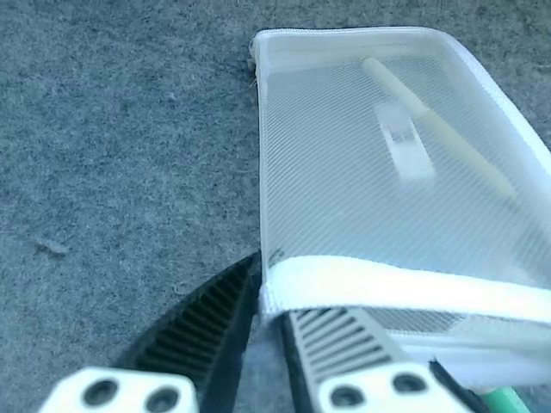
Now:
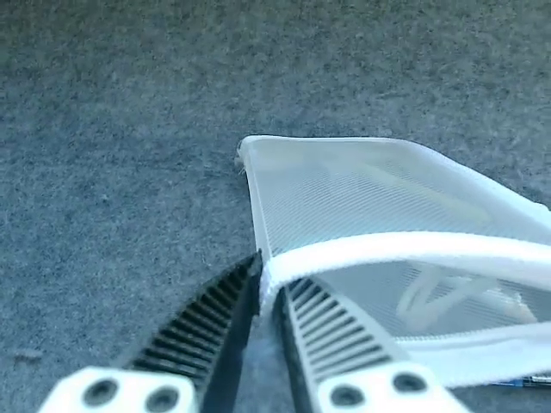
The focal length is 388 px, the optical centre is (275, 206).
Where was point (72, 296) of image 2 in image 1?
[112, 198]
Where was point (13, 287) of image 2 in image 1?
[48, 169]
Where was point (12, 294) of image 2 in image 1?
[46, 176]
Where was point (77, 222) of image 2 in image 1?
[134, 116]
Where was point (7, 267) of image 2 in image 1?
[46, 144]
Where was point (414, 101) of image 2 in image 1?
out of view
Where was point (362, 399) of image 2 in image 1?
on the gripper
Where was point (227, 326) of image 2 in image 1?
on the gripper
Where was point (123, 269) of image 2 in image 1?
[174, 186]
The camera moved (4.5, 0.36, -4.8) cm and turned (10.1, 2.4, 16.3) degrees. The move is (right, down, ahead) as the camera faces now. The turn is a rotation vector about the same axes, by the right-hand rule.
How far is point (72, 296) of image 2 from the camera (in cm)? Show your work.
Same point in image 1: (112, 198)
Lens distortion: small
With the camera's turn undone = (112, 198) rotated by (-10.1, -2.4, -16.3) degrees = (103, 317)
Shift in x = 103 - 72 = 31 px
Pixels from centre = 103 - 275 = -172 px
Depth = (focal length * move right - pixels from centre * move ahead) / shift = (388 * 4.5 - (-172) * (-4.8)) / 31 = (1746 - 825.6) / 31 = 920.4 / 31 = 29.7 cm
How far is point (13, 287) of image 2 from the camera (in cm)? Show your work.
Same point in image 1: (48, 169)
Lens distortion: small
With the camera's turn undone = (48, 169) rotated by (-10.1, -2.4, -16.3) degrees = (31, 307)
Shift in y = 307 - 287 = 20 px
Pixels from centre = 307 - 206 = 101 px
Depth = (focal length * move down - pixels from centre * move ahead) / shift = (388 * 0.36 - 101 * (-4.8)) / 20 = (139.68 - (-484.8)) / 20 = 624.48 / 20 = 31.2 cm
